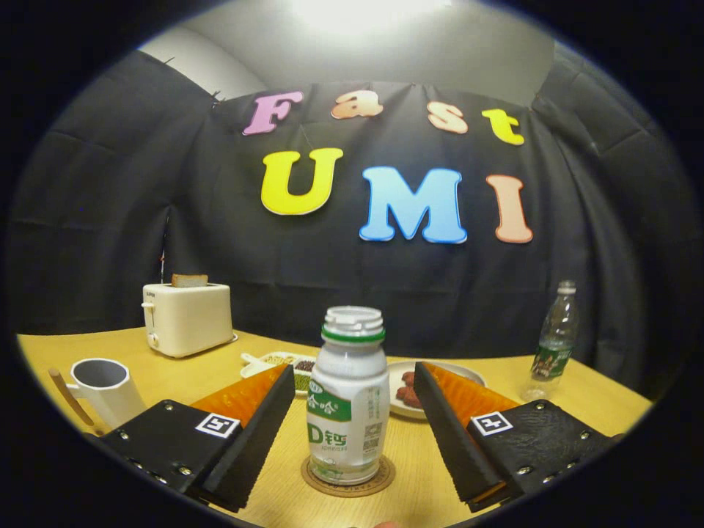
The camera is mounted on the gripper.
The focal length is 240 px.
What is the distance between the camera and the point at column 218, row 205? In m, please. 0.982 meters
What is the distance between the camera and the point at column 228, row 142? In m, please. 1.025 meters
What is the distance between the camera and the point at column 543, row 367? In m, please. 0.240 meters
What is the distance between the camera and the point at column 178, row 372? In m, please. 0.322 meters
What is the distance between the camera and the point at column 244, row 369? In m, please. 0.369 meters
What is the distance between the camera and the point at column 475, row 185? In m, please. 0.746 meters
